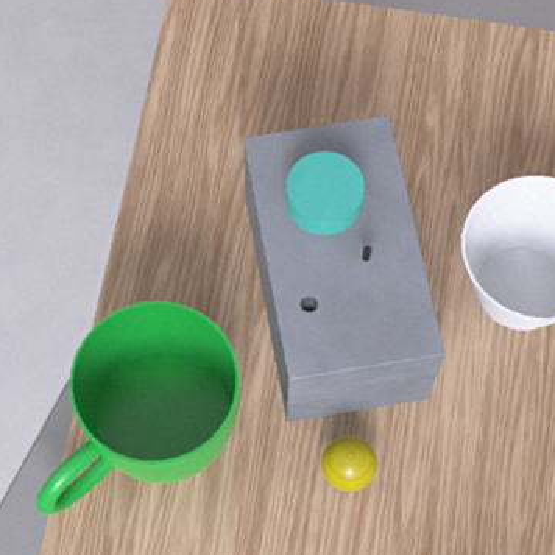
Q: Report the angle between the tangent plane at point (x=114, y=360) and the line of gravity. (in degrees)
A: 9 degrees
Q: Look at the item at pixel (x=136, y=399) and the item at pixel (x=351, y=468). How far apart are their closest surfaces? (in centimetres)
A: 5 cm
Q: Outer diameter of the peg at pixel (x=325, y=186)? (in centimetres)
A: 4 cm
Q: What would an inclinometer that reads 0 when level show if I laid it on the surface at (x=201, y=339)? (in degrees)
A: 86 degrees
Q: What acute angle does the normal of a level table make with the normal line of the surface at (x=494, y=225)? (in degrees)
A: 74 degrees
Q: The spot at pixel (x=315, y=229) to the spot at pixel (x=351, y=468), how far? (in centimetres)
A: 13 cm
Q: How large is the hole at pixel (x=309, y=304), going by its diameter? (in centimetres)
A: 1 cm
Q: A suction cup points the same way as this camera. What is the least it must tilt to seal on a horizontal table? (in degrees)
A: 22 degrees
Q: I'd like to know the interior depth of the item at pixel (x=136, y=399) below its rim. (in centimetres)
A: 6 cm
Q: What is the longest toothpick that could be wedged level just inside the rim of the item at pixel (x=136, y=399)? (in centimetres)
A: 8 cm
